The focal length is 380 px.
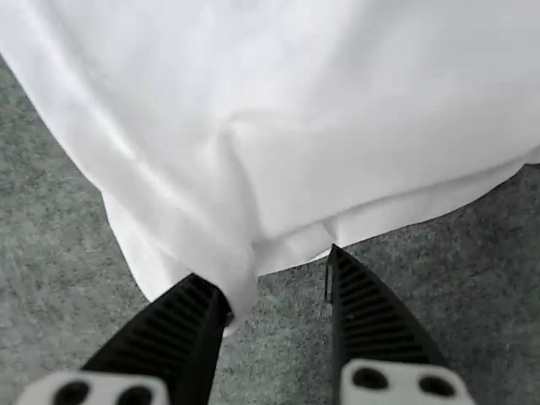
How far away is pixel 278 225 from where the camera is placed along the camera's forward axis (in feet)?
0.480

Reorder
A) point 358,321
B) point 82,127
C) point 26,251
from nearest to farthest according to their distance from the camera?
point 358,321, point 82,127, point 26,251

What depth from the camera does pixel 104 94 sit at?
132 mm

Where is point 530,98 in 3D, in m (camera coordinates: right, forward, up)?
(0.097, 0.137, 0.036)

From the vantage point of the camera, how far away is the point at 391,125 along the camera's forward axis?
13.9 centimetres

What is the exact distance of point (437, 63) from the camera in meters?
0.139

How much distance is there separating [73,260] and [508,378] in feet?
0.656

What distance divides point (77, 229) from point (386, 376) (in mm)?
127

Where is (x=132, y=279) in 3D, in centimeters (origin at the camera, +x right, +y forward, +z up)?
(-5.3, 16.0, -3.4)

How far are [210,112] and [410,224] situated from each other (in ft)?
0.286

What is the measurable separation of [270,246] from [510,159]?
9.5 cm

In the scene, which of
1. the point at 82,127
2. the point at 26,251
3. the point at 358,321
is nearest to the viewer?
the point at 358,321

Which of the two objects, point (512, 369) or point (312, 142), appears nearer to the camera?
point (312, 142)

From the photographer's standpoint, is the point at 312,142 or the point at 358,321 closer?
the point at 358,321

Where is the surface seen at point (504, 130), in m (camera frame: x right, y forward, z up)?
(0.090, 0.142, 0.025)

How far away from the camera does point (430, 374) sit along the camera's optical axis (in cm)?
7.4

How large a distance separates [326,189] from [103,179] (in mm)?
80

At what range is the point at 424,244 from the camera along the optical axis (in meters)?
0.155

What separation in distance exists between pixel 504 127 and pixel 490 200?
0.028 m

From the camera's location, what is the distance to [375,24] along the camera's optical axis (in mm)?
131

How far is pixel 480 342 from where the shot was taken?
0.169 meters

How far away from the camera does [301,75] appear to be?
13.1 cm
